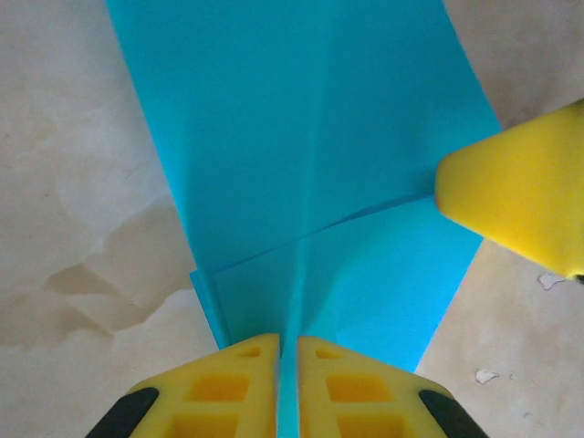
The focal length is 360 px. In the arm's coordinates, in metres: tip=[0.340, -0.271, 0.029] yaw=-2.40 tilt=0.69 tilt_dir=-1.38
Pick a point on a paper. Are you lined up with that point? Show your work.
Paper: at (310, 137)
Going straight down, the gripper lands at: (272, 343)
Gap right in the picture ≈ 0.010 m
Gap up in the picture ≈ 0.063 m
Picture right, in the arm's axes = (cos(yaw), sin(yaw)) = (cos(-2.40), sin(-2.40)) = (-0.737, -0.675)
Picture up, in the arm's axes = (-sin(yaw), cos(yaw)) = (0.675, -0.737)
Move = gap right × picture right + gap up × picture up = 0.010 × (-0.737, -0.675) + 0.063 × (0.675, -0.737) = (0.035, -0.053) m
Target = tip + move = (0.340, -0.271) + (0.035, -0.053) = (0.375, -0.324) m
Length of the move = √(0.035² + (-0.053)²) = 0.064 m
Lined up (within 0.02 m)? 0.064 ≥ 0.02, so no
